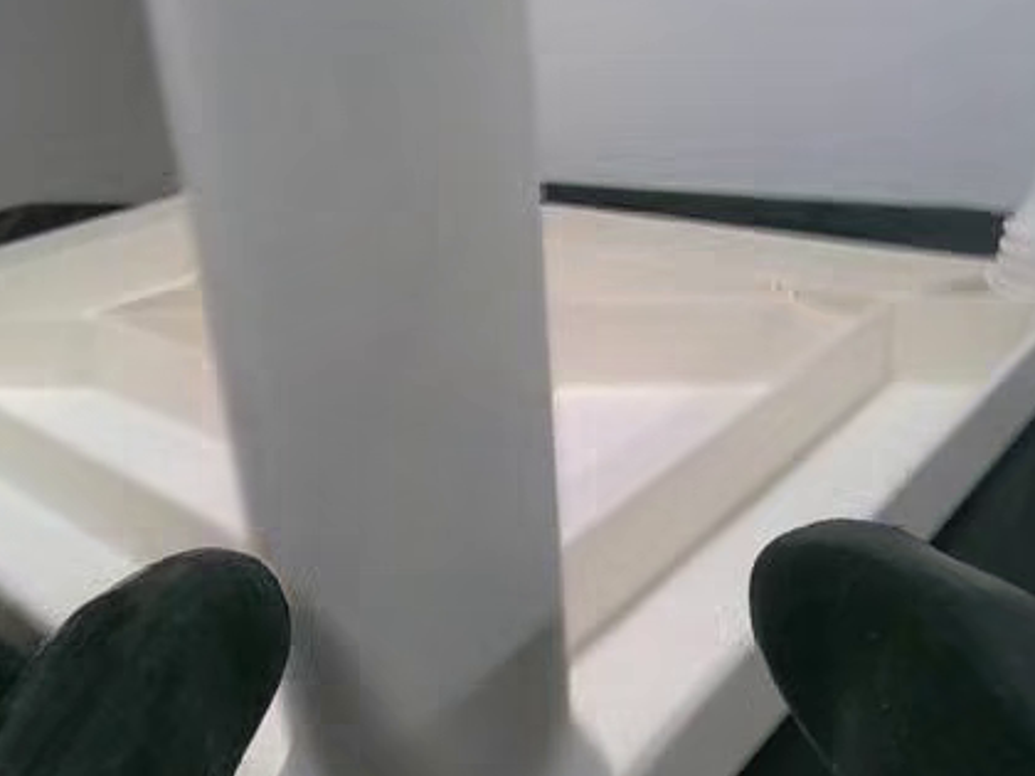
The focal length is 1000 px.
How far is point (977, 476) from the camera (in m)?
0.276
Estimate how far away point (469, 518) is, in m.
0.093
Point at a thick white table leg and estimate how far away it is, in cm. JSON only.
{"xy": [336, 33], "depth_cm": 7.7}
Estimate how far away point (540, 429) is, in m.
0.094
